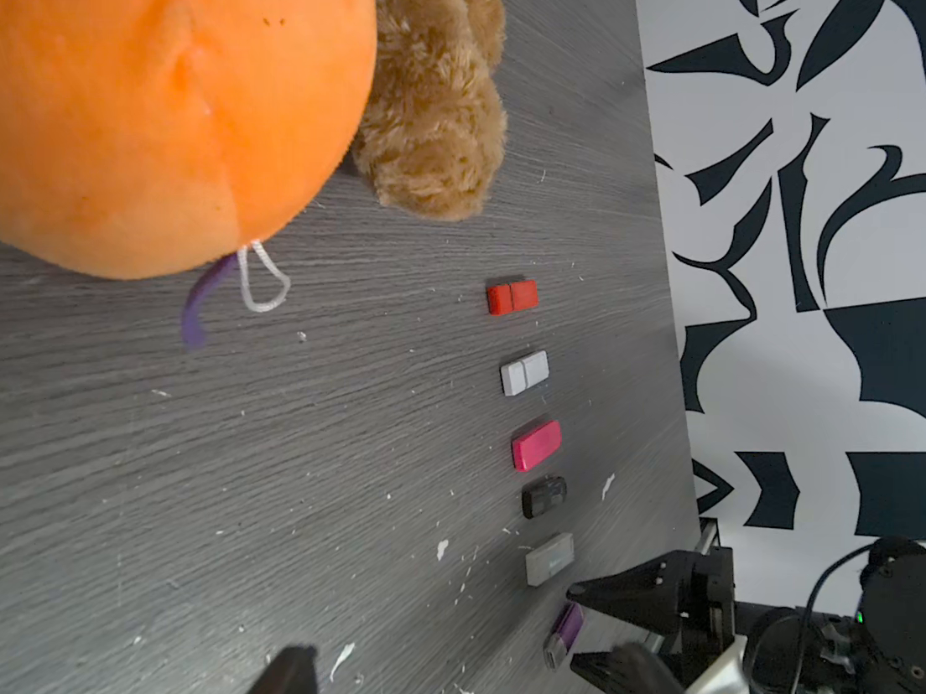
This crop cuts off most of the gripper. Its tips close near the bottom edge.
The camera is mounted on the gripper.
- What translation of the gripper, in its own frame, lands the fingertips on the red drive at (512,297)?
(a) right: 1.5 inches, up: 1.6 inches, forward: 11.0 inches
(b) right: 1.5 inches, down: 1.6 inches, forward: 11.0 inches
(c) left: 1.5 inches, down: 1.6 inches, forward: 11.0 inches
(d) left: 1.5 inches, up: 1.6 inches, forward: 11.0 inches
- (b) right: 1.5 inches, down: 1.6 inches, forward: 11.0 inches
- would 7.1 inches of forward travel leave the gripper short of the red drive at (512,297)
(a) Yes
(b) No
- (a) Yes
